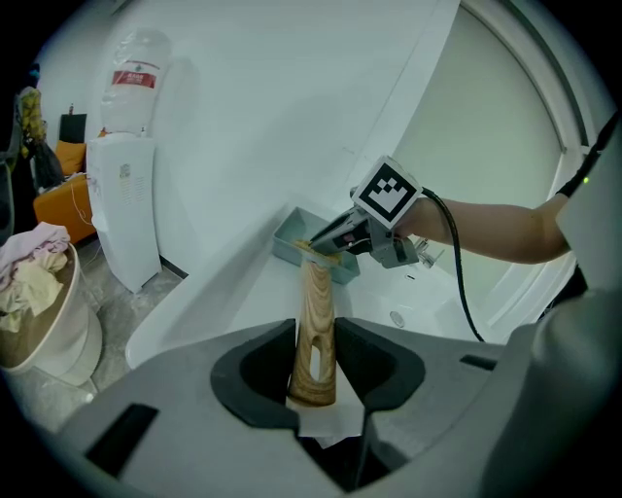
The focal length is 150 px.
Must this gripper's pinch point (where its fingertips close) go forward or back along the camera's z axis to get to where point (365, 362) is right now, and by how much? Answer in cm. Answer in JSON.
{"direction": "back", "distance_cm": 4.5}

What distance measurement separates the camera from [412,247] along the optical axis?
0.751 ft

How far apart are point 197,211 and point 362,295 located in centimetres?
77.6

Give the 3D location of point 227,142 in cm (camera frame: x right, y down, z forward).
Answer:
(-30.8, -38.8, 42.8)

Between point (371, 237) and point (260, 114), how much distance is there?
537 millimetres

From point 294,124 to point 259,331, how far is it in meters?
0.55

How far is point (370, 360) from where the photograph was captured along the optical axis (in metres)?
0.06

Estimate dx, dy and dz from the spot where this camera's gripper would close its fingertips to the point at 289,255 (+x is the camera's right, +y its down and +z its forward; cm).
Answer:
(-4.5, -4.1, 13.1)

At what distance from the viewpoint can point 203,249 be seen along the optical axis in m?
0.67

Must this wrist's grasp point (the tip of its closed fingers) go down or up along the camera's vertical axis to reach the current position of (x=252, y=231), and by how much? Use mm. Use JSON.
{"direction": "up", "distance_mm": 80}

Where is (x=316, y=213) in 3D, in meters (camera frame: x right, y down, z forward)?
(0.015, -0.112, 0.468)

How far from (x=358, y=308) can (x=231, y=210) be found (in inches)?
23.28

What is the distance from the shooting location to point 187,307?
0.10 m

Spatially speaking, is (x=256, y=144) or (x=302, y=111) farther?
(x=256, y=144)

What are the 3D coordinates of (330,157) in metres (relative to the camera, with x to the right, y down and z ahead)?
(0.062, -0.293, 0.427)

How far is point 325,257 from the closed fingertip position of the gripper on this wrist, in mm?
155

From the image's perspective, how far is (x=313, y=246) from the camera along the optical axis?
0.26 m

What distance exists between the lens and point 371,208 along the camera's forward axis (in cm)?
17.2

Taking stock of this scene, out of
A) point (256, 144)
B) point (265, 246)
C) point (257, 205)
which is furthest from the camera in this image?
point (257, 205)

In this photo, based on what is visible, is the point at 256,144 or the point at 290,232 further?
the point at 256,144

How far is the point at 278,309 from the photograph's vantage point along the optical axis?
0.17 metres

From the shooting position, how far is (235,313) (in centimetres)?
14.3

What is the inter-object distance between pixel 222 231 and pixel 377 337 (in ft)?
2.31

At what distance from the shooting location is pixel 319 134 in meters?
0.40

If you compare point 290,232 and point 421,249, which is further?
point 421,249

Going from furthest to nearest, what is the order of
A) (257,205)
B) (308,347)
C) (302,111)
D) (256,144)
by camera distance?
1. (257,205)
2. (256,144)
3. (302,111)
4. (308,347)

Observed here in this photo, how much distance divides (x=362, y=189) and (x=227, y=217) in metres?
0.58
